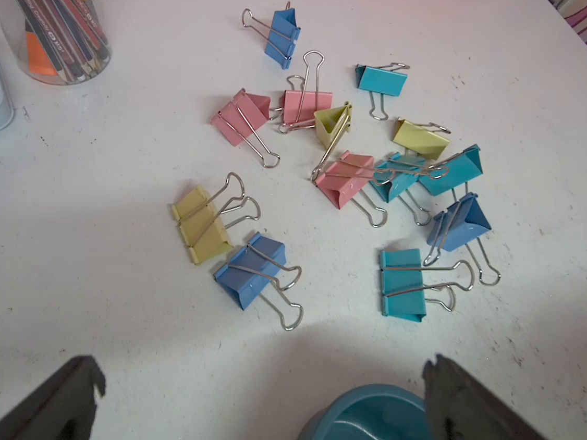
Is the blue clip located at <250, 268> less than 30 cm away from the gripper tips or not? yes
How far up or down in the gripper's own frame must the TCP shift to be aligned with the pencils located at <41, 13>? The TCP, moving up or down in the tool frame to center on the pencils located at <41, 13>, needs to go 7.3 cm up.
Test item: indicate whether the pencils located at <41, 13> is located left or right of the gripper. From what I can see, left.
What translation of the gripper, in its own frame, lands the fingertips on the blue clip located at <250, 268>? It's 0.5 cm left, 9.0 cm down and 14.8 cm forward.
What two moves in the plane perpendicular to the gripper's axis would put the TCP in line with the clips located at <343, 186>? To center the clips located at <343, 186> on the tool axis, the gripper moves 7.7 cm right and 5.8 cm down.
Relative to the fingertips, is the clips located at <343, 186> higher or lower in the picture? The clips located at <343, 186> is higher in the picture.
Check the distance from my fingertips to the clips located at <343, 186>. It's 23.5 cm.
